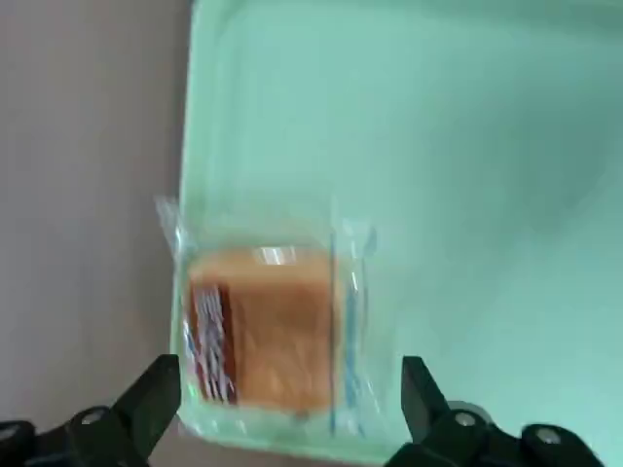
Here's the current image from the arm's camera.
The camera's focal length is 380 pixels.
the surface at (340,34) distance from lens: 19.1 cm
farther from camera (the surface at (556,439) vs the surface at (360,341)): The surface at (360,341)
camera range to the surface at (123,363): 23.0 cm
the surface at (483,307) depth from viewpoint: 21.1 cm
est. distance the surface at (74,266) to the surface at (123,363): 6.6 cm
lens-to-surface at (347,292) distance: 21.3 cm
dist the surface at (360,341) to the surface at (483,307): 7.1 cm
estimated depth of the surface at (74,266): 22.2 cm
